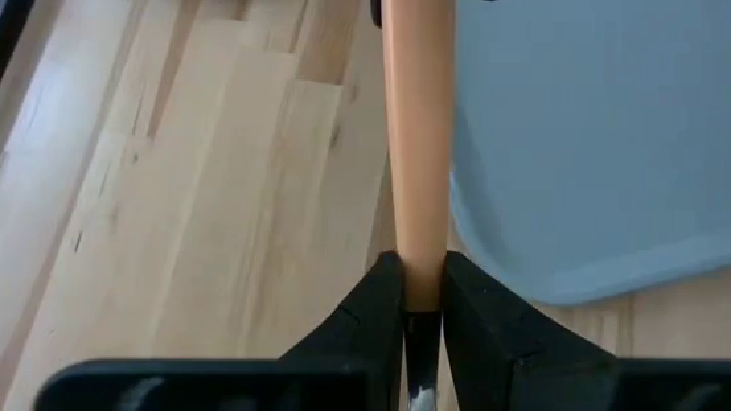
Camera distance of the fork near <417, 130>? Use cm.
9.6
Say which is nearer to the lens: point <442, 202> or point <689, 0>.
point <442, 202>
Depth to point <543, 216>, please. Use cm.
30.2
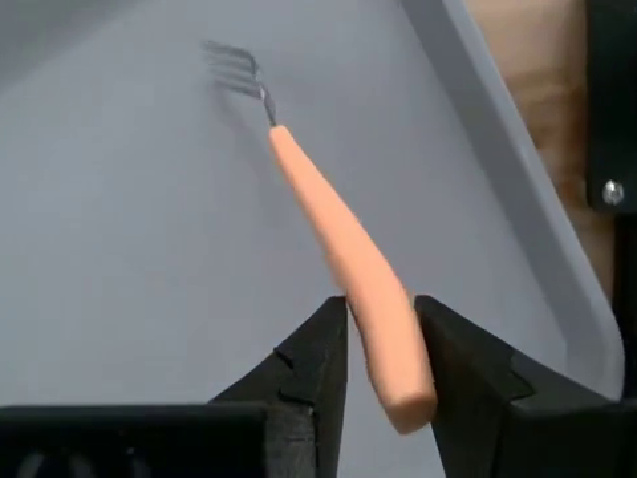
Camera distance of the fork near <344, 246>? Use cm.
10.9
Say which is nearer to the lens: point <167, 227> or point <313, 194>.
point <313, 194>
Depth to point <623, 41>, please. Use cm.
19.1
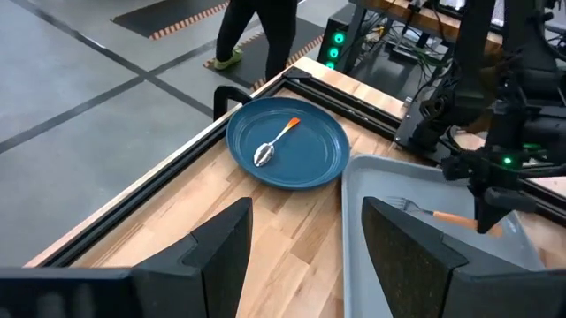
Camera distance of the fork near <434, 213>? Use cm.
52.8
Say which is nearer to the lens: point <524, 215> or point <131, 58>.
point <524, 215>
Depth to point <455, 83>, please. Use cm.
54.1
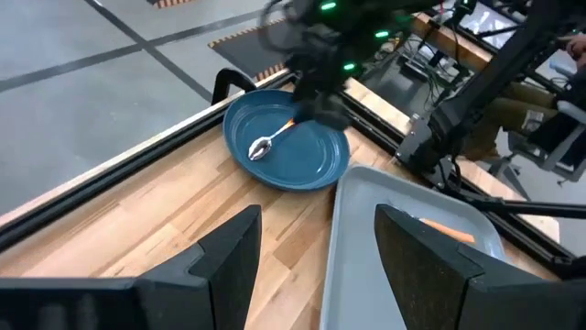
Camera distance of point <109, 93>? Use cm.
168.4
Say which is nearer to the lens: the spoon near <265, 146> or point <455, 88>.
spoon near <265, 146>
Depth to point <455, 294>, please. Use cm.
6.3
